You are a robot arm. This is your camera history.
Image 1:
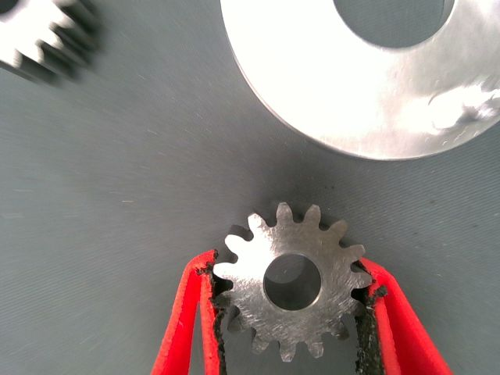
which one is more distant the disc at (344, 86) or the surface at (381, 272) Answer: The disc at (344, 86)
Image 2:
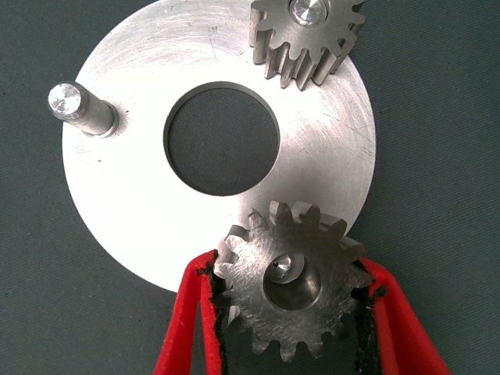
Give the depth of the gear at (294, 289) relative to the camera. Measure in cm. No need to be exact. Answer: 8 cm
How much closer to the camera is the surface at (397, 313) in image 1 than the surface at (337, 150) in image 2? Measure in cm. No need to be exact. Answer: 6 cm
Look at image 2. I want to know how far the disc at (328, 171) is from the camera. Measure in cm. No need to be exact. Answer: 13 cm
